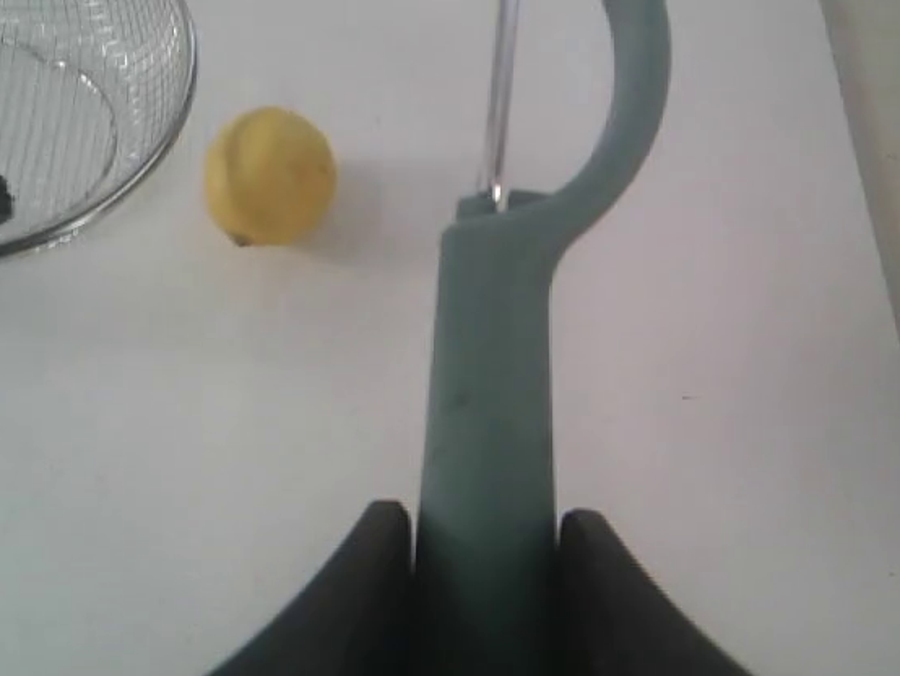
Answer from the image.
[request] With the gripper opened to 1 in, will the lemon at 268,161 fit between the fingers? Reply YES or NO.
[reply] NO
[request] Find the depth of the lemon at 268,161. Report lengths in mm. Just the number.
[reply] 354
